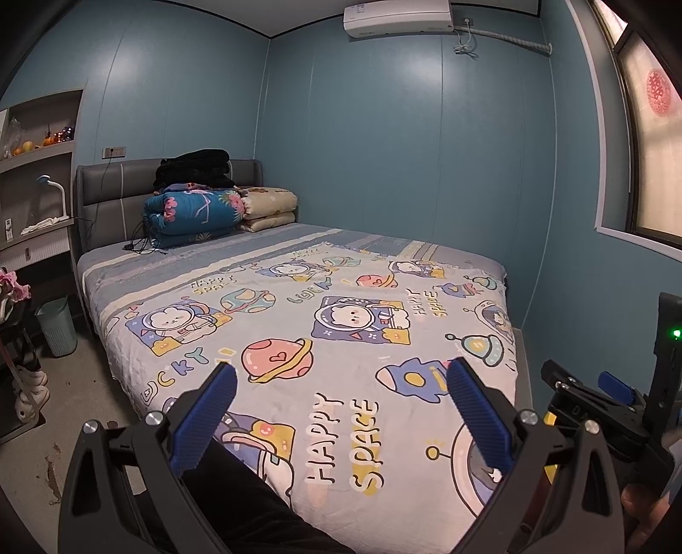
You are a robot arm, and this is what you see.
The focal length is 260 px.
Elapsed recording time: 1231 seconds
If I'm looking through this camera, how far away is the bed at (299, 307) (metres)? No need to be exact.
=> ~0.8m
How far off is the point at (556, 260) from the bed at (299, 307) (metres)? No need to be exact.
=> ~1.4m
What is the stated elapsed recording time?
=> The elapsed recording time is 1231 seconds.
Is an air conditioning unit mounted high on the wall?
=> Yes, it is.
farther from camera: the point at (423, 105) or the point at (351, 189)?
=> the point at (351, 189)
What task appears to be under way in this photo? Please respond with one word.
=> Bedmaking
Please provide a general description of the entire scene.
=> The photo shows a bedroom with blue walls and a large bed covered by a sheet with a cartoon space design. Folded bedding is stacked near the grey headboard, with shelves and a small desk to the left and a window to the right. Dark gripper arms with blue pads extend into the foreground.
